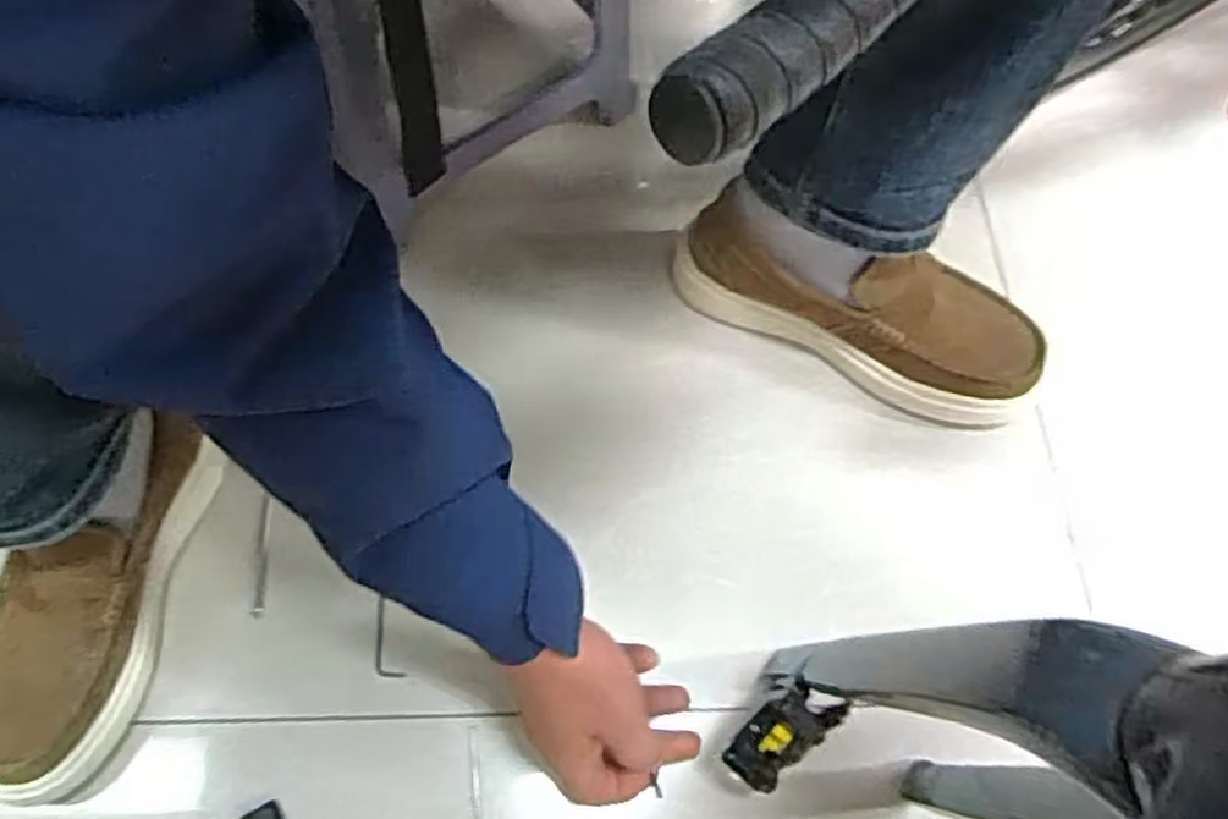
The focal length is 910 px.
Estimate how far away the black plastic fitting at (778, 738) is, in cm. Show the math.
Edge pixels: (840, 698), (758, 792)
True span ≈ 7.0 cm
Span in pixels = √((840 − 758)² + (792 − 698)²) = 125 px
Distance from the camera = focal length × true span ÷ span in pixels = 910 × 7.0 ÷ 125 = 51.0 cm
